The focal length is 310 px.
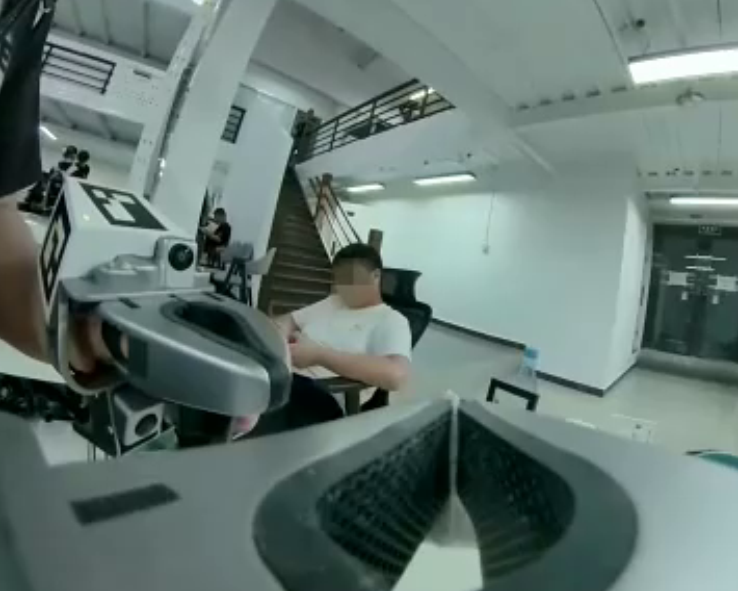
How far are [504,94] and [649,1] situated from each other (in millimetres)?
1619

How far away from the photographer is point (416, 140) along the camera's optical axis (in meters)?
3.990

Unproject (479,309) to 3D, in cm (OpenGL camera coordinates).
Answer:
(157.3, -22.3, -434.9)

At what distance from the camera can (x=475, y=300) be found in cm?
441.5

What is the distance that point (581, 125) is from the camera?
2.400m

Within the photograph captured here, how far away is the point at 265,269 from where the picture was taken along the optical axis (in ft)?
10.364

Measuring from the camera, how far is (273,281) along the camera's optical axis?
4.575m

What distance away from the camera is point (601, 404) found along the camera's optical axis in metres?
2.729

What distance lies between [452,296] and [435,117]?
268.1 centimetres

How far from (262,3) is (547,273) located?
12.497ft

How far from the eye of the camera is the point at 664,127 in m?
1.818

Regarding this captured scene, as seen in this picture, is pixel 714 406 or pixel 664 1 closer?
pixel 664 1

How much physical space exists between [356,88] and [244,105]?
2630 mm

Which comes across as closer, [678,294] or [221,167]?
[678,294]

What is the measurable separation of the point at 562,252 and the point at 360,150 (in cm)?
368.5

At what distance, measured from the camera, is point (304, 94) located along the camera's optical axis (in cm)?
714.7

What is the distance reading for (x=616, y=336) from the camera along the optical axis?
2.852 metres

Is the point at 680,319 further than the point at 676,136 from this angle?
Yes

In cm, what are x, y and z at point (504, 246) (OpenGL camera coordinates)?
(184.9, 66.1, -399.6)

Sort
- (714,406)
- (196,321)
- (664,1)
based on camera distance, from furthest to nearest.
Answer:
(714,406) → (664,1) → (196,321)

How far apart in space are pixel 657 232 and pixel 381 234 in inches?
187.99

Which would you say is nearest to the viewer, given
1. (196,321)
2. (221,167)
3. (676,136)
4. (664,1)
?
(196,321)

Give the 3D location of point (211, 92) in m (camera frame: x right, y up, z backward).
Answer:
(-0.815, 0.918, -1.320)
